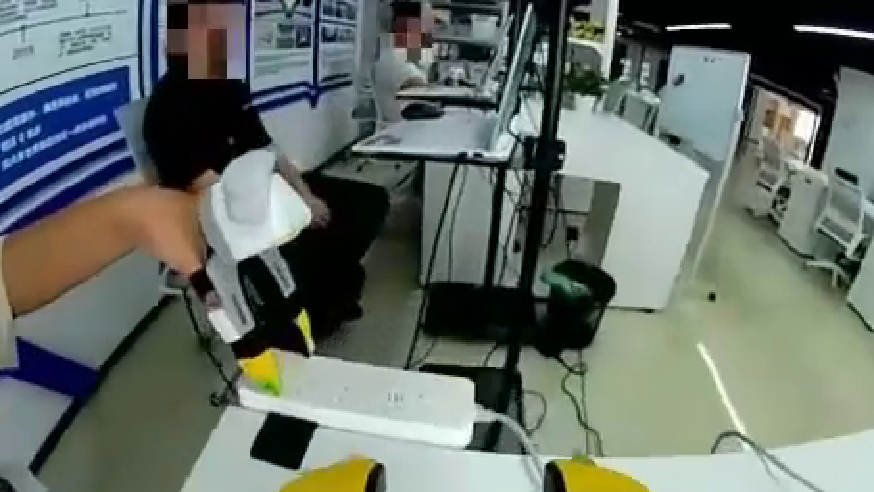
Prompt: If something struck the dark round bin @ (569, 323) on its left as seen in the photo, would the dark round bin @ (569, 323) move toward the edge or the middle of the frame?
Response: The edge.

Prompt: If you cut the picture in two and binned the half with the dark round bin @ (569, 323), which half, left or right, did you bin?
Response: Right.

